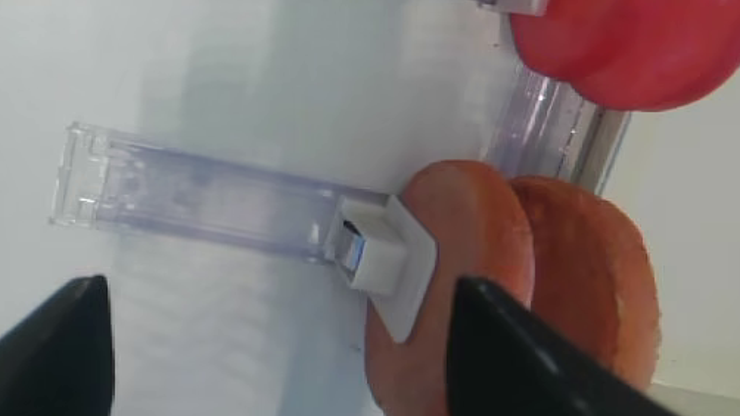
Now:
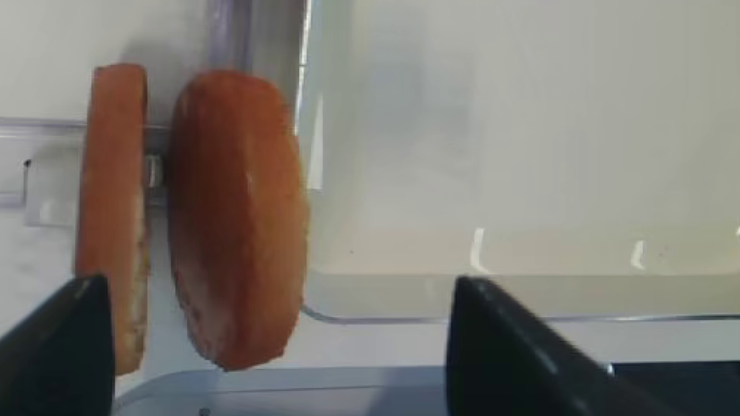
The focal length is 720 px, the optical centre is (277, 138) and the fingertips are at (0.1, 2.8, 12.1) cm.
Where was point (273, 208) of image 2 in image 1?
[635, 332]
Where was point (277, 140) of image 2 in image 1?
[641, 268]
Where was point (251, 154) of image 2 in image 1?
[619, 278]
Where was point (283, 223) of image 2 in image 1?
[642, 346]
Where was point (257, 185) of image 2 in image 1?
[625, 309]
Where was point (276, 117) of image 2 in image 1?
[636, 244]
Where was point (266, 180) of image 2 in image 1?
[631, 305]
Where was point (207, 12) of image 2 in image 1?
[509, 108]
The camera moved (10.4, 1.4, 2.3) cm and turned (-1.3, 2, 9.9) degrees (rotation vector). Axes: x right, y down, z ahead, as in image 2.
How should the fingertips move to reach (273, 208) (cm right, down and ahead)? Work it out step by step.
Match in image 1: (635, 332)
Lens distortion: small
Without the rotation = (635, 332) rotated by (1.3, -2, -9.9) degrees = (628, 251)
Disparity in x = 628 - 273 = 355 px
Pixels from centre = 628 - 277 = 351 px
Depth = (focal length * move right - pixels from centre * move ahead) / disparity = (720 * 10.4 - 351 * 2.3) / 355 = (7488 - 807.3) / 355 = 6680.7 / 355 = 18.8 cm
Right of the camera = (x - centre x) * depth / focal length = (273 - 277) * 18.8 / 720 = -0.1 cm
Down from the camera = (y - centre y) * depth / focal length = (208 - 138) * 18.8 / 720 = 1.8 cm
Offset = (right, down, depth) - fingertips = (-0.1, 1.8, 18.8) - (0.1, 2.8, 12.1) = (-0.2, -1.0, 6.7) cm
Would closing now pinch that exact spot? no
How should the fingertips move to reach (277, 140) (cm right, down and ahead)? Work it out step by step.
Match in image 1: (641, 268)
Lens distortion: small
Without the rotation = (641, 268) rotated by (1.3, -2, -9.9) degrees = (624, 188)
Disparity in x = 624 - 277 = 347 px
Pixels from centre = 624 - 277 = 347 px
Depth = (focal length * move right - pixels from centre * move ahead) / disparity = (720 * 10.4 - 347 * 2.3) / 347 = (7488 - 798.1) / 347 = 6689.9 / 347 = 19.3 cm
Right of the camera = (x - centre x) * depth / focal length = (277 - 277) * 19.3 / 720 = 0.0 cm
Down from the camera = (y - centre y) * depth / focal length = (140 - 138) * 19.3 / 720 = 0.1 cm
Offset = (right, down, depth) - fingertips = (0.0, 0.1, 19.3) - (0.1, 2.8, 12.1) = (-0.1, -2.7, 7.2) cm
Would closing now pinch that exact spot? no
